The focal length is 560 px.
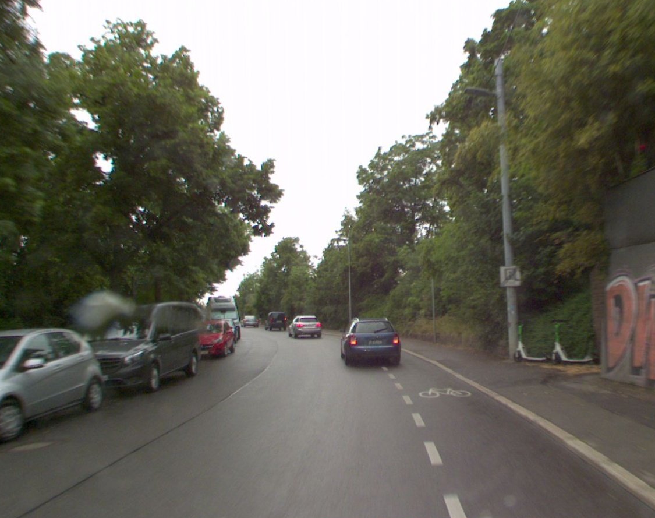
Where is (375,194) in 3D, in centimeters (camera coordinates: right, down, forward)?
(369, -445, 4110)

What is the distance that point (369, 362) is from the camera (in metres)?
17.6

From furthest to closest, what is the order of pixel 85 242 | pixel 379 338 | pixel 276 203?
pixel 276 203, pixel 85 242, pixel 379 338

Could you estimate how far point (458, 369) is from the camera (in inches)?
566

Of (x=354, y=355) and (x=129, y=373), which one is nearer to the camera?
(x=129, y=373)

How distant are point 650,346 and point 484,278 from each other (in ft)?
27.5

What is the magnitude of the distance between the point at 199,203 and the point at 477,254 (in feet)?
28.5

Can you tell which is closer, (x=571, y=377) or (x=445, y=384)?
(x=571, y=377)

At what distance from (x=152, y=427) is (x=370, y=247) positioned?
3872 cm

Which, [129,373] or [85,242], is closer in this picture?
[129,373]

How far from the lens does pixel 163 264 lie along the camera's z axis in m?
24.9

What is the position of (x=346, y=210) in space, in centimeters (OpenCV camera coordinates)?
(212, -437, 5414)

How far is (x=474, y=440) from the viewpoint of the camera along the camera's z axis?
252 inches

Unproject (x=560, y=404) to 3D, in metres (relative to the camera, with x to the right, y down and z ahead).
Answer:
(3.49, 2.14, 7.86)

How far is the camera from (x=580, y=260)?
11.1 meters

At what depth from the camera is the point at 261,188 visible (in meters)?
20.4

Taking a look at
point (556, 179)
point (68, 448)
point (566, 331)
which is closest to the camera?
point (68, 448)

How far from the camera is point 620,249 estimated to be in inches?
400

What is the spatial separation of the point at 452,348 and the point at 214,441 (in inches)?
601

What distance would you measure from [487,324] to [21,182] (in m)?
13.3

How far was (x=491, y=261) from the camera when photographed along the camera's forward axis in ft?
56.4

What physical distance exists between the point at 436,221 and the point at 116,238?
25.6 meters

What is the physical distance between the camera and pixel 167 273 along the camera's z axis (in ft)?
80.5
